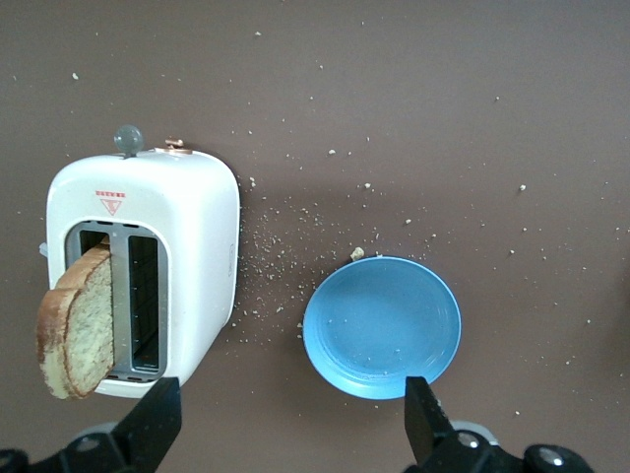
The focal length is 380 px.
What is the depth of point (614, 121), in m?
0.427
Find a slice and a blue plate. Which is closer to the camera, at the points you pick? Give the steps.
Slice: at (75, 317), depth ≈ 27.4 cm
Blue plate: at (384, 320), depth ≈ 49.1 cm
Depths: 27.4 < 49.1
Closer to the camera: slice
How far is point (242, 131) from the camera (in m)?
0.441
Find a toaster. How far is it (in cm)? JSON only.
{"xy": [164, 206], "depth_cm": 30.3}
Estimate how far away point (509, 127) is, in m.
0.432
